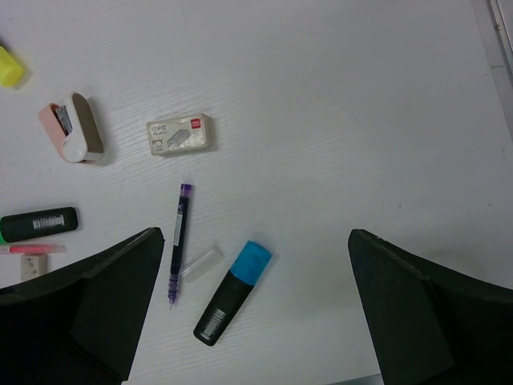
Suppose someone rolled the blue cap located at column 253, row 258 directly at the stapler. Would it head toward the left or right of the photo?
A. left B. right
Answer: A.
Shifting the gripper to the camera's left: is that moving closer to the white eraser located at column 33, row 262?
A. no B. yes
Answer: B.
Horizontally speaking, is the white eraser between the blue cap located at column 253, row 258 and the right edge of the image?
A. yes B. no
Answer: B.
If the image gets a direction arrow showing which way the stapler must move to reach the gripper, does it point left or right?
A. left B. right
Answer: B.
